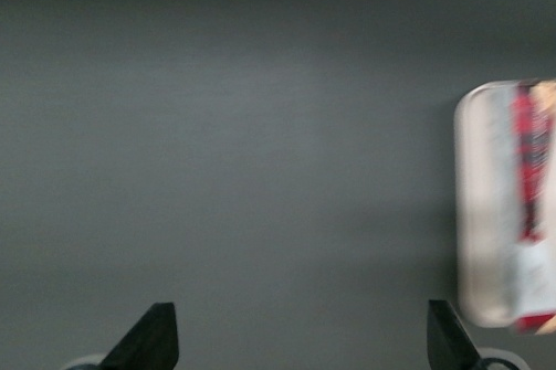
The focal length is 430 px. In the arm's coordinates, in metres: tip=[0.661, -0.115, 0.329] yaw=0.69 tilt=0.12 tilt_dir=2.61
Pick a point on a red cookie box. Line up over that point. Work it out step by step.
Red cookie box: pixel (532, 205)
Spot straight below the gripper: (330, 197)
Error right in the picture ~ 0.216 m
Error up in the picture ~ -0.007 m
Picture right, in the arm's axes = (cos(yaw), sin(yaw)) = (cos(0.69), sin(0.69)) = (0.771, 0.637)
Picture up, in the arm's axes = (-sin(yaw), cos(yaw)) = (-0.637, 0.771)
Move = error right * picture right + error up * picture up = 0.216 * (0.771, 0.637) + (-0.007) * (-0.637, 0.771) = (0.171, 0.132) m
Goal = tip + move = (0.661, -0.115) + (0.171, 0.132) = (0.832, 0.017) m
Length of the move = sqrt(0.171**2 + 0.132**2) = 0.216 m
Already lined up (within 0.02 m)? 0.216 >= 0.02, so no
